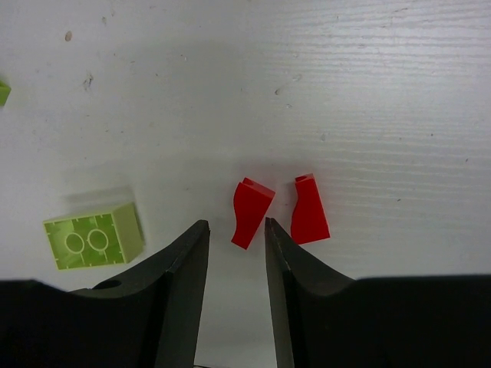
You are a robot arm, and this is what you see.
In which direction, leftward or rightward from the camera, would a sideways sweep of the larger lime-green brick at (103, 237) bring it into contact with the red sloped lego at (253, 198)?
Rightward.
If the image were wrongly displayed as its mirror image, which way would one look from the red sloped lego at (253, 198) to find the larger lime-green brick at (103, 237), left or right?
Right.
